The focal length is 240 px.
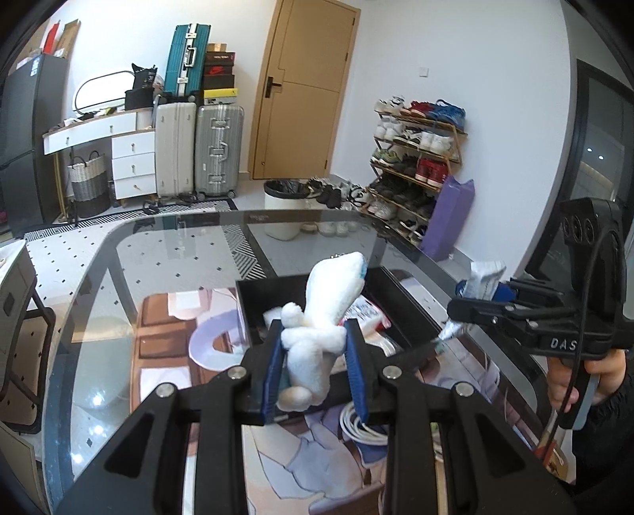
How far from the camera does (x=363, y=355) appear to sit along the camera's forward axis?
0.09 meters

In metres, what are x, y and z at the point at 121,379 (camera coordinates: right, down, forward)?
(-0.199, 0.119, 0.168)

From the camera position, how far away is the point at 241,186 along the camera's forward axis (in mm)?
2077

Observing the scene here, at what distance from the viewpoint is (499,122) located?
3.305 ft

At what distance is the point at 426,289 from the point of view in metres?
0.40

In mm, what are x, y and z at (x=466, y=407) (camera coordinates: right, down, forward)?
(48, 46, 56)

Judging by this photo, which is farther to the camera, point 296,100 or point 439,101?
point 296,100

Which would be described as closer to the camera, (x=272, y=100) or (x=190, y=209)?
(x=190, y=209)

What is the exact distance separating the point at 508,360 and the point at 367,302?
0.879 ft

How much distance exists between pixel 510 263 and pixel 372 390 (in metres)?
1.64

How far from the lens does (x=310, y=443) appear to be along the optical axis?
170 mm

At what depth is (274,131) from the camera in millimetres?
2111

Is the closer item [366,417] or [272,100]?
[366,417]

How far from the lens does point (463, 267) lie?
1.46m

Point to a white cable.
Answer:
(363, 426)

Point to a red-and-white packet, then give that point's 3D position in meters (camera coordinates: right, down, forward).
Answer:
(366, 313), at (0.056, 0.055, 0.262)

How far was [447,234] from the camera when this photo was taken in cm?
139.6

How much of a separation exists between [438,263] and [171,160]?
199.6 centimetres

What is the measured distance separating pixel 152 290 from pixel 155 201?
1.67 metres
